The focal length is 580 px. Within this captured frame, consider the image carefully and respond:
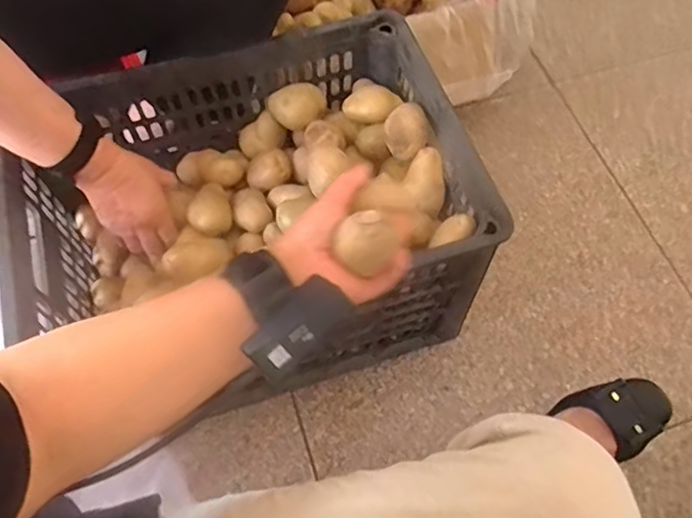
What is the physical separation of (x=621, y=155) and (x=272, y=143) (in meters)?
0.62

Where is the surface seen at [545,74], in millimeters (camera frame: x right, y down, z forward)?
(368, -341, 1076)

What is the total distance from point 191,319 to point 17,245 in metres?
0.34

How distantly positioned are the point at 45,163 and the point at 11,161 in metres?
0.05

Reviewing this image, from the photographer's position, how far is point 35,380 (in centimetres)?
31.0

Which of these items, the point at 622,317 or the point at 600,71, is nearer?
the point at 622,317

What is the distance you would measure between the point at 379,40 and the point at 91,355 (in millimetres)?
541

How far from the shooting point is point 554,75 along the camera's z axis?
107.1cm

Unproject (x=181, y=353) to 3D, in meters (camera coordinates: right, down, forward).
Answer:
(-0.100, 0.057, 0.352)

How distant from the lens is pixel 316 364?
0.77 meters

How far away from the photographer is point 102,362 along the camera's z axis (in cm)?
33.0

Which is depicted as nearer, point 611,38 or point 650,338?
point 650,338

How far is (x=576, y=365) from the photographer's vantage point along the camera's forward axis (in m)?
0.81

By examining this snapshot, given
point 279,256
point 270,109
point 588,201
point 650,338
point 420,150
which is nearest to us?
point 279,256

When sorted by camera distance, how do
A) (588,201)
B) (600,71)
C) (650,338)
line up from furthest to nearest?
(600,71) → (588,201) → (650,338)

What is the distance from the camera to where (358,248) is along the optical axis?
0.42m

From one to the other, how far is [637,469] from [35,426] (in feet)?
2.38

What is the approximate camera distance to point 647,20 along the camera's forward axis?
1.12 m

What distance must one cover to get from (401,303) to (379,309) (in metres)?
0.03

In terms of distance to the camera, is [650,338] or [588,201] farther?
[588,201]

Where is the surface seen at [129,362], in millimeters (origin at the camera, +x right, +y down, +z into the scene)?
(-126, 61, 338)

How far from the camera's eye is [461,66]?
34.83 inches

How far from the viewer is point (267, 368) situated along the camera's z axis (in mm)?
356
